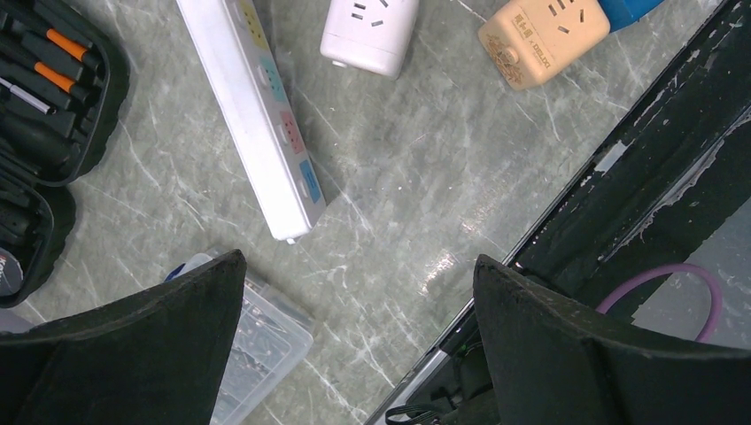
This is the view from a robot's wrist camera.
Suppose the beige cube adapter was the goal and the gripper had been traveling to the right as the camera sees it. Has it overshot or stopped short? Answer: Stopped short
To make the beige cube adapter bump the white cube socket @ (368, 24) by a sideways shove, should the shove go rightward or leftward, as the camera sees it? Answer: Leftward
